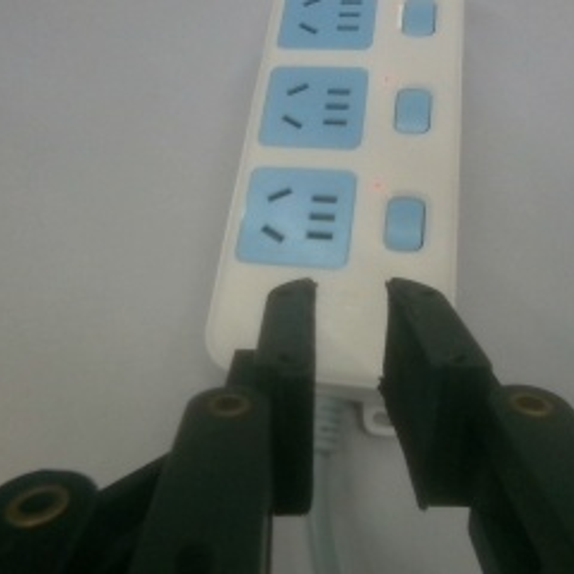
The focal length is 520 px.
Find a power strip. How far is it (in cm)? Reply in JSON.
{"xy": [343, 214], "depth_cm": 16.2}
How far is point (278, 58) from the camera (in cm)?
18.6
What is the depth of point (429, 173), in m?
0.165
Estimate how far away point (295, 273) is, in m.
0.156
